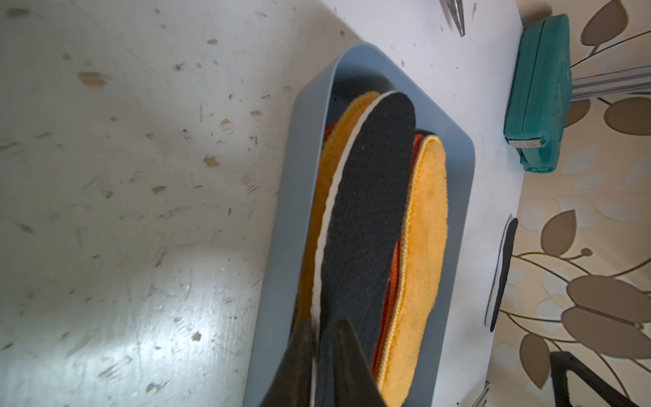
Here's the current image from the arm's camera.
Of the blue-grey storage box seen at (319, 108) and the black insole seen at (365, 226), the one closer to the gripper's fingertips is the black insole.
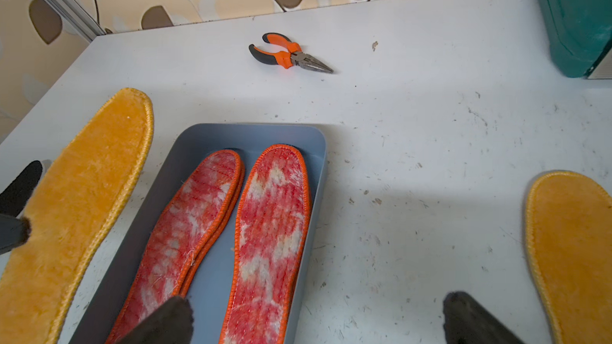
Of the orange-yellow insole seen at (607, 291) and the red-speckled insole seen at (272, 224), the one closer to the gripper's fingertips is the red-speckled insole.
